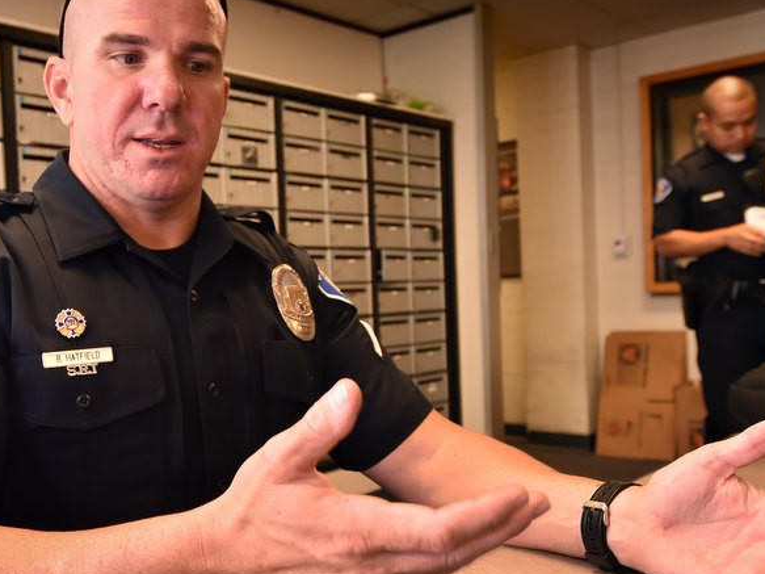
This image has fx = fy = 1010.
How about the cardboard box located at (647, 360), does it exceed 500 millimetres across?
no
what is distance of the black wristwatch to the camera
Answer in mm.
851
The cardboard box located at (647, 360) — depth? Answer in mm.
4227
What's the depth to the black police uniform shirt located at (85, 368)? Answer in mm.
950
